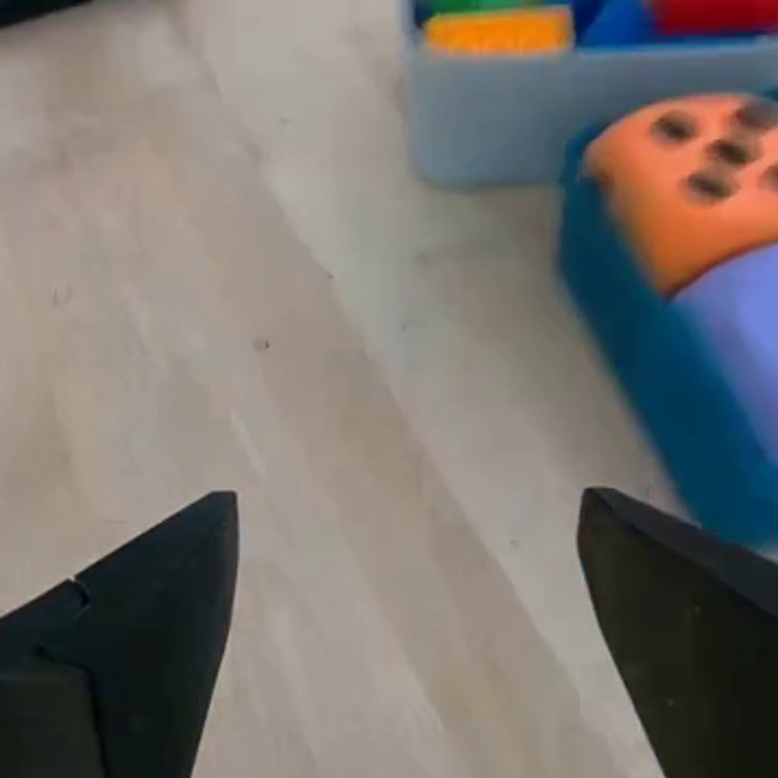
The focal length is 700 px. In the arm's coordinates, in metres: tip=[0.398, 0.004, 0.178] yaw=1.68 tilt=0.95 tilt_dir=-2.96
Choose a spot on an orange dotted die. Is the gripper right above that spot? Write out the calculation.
Orange dotted die: pixel (715, 171)
Going straight down, the gripper lands at: (411, 713)
Offset right in the image ≈ 0.125 m
Offset up in the image ≈ 0.174 m
Image right, in the arm's axes = (cos(yaw), sin(yaw)) = (cos(1.68), sin(1.68)) = (-0.109, 0.994)
Image up, in the arm's axes = (-sin(yaw), cos(yaw)) = (-0.994, -0.109)
Move = offset right · image right + offset up · image up = 0.125 · (-0.109, 0.994) + 0.174 · (-0.994, -0.109) = (-0.187, 0.105) m
New position = tip + move = (0.398, 0.004) + (-0.187, 0.105) = (0.211, 0.109) m
Distance to move = √((-0.187)² + 0.105²) = 0.214 m
Lined up (within 0.02 m)? 0.214 ≥ 0.02, so no
